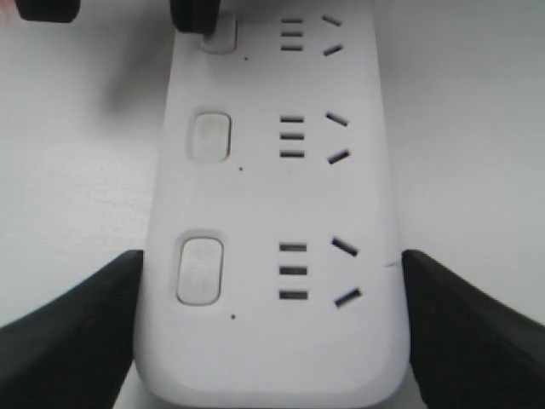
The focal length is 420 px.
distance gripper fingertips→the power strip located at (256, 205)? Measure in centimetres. 2.7 cm
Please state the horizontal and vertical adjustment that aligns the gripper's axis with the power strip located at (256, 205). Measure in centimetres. left 0.6 cm, then up 2.5 cm
